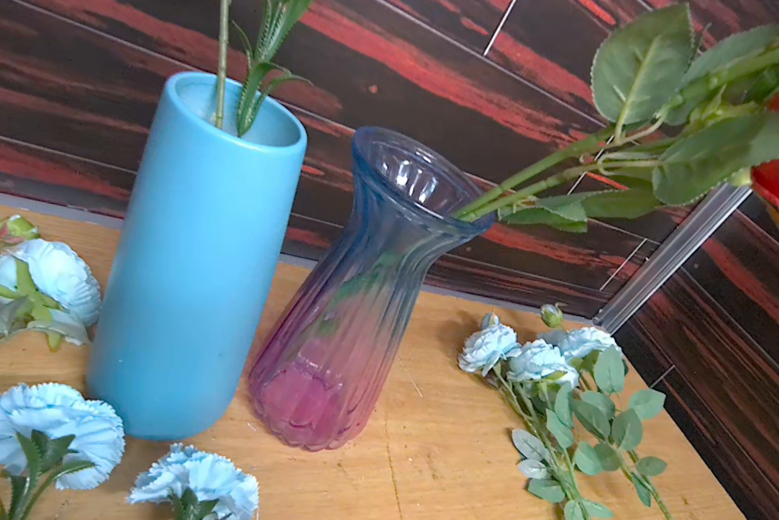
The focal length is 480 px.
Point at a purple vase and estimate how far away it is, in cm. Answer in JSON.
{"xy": [324, 361], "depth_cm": 33.7}
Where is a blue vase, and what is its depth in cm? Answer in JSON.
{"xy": [194, 269], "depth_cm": 25.5}
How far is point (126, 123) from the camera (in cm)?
41.6
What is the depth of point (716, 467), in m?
0.712
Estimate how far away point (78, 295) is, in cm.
32.6
